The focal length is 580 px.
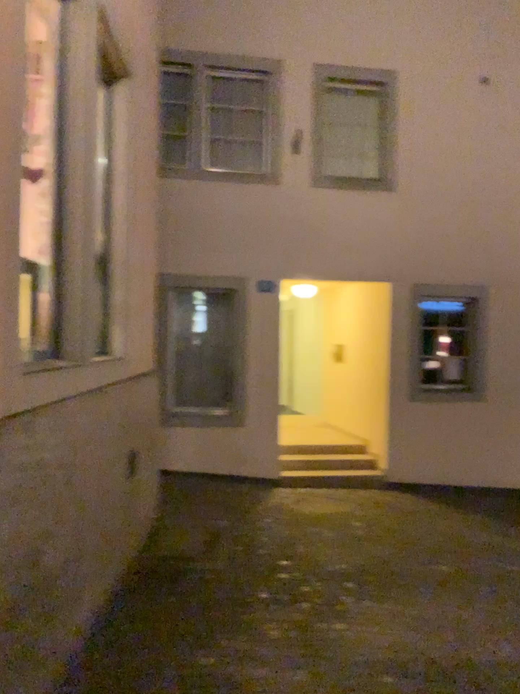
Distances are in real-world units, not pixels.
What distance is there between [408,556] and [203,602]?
192cm

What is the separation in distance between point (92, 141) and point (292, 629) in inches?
121

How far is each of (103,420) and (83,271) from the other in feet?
2.95

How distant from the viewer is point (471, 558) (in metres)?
4.78

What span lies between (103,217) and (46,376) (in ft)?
5.89

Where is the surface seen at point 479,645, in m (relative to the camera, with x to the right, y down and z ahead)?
(1.24, 1.71, 3.25)

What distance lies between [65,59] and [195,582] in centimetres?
330

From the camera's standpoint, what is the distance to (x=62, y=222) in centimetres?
305

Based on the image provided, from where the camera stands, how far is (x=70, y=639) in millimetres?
2623

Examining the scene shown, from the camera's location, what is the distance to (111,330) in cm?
397

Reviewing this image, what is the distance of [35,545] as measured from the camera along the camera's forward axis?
223 cm

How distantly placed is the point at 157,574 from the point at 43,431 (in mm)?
2061

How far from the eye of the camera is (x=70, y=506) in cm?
269

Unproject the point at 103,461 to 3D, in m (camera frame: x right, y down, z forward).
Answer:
(-0.92, 0.72, 3.43)

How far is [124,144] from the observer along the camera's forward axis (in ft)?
14.5

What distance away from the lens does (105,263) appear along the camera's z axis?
393 centimetres

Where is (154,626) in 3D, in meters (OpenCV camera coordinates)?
(-0.58, 1.60, 3.23)

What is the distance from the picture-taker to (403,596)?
3.85 m
